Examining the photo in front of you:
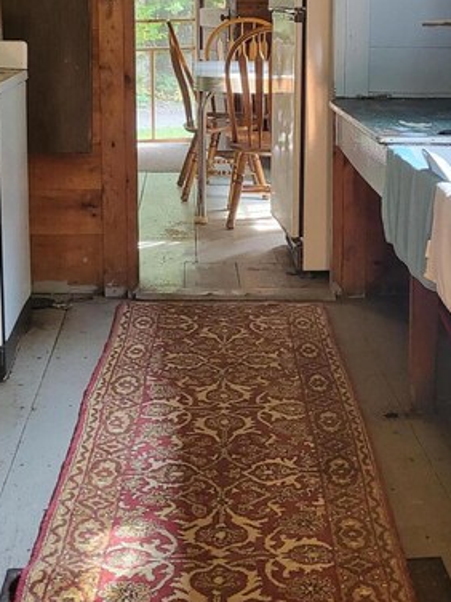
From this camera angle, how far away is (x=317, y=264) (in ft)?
13.0

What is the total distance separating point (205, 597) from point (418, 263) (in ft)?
2.82

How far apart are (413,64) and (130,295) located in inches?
57.4

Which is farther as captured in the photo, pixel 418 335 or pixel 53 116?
pixel 53 116

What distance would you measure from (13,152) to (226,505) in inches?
57.0

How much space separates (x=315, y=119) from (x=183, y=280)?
90 cm

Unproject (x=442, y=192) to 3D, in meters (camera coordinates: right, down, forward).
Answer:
(0.46, -0.23, 1.99)

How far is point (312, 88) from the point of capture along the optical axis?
12.2ft

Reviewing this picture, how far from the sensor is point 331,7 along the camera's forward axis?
3.57m

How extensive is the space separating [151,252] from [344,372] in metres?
1.64

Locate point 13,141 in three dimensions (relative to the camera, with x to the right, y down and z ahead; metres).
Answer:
(-0.71, -0.54, 3.15)

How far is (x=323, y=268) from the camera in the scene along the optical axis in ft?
13.0

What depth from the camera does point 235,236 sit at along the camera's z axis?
479 centimetres

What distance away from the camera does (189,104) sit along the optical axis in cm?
552

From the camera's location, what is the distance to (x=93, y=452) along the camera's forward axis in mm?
2631

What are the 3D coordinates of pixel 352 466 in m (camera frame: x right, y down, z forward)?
(0.33, 0.42, 2.52)

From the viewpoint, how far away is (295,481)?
8.05ft

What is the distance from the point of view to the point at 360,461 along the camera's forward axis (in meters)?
2.54

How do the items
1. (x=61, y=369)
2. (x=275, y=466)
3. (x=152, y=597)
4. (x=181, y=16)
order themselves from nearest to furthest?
(x=152, y=597) < (x=275, y=466) < (x=61, y=369) < (x=181, y=16)

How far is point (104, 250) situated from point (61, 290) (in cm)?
24

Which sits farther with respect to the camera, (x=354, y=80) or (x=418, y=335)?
(x=354, y=80)

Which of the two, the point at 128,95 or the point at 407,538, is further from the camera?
the point at 128,95

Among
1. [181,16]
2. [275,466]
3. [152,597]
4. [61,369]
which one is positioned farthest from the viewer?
[181,16]
